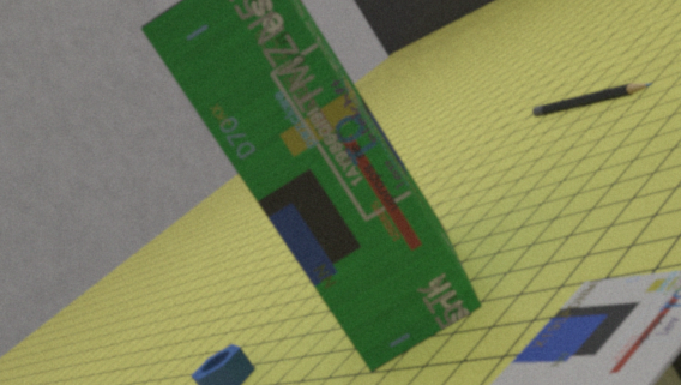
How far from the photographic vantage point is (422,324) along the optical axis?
483 mm

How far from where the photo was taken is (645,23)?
2.727ft

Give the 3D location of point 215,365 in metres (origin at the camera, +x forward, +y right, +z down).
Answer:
(0.612, -0.077, 0.106)

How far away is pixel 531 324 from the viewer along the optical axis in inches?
17.02

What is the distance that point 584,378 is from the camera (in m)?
0.303

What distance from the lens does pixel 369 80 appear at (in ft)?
5.349

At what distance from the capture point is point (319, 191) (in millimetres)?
469

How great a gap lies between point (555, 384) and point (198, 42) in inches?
9.18

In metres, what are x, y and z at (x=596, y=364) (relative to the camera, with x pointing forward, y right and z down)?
(0.306, 0.078, 0.053)

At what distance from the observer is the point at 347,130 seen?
463 millimetres

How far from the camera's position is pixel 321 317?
620 mm

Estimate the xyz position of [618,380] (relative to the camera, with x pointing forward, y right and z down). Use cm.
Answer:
(29.0, 8.1, 5.5)

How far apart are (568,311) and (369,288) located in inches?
5.67

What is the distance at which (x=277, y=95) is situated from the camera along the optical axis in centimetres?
46.0
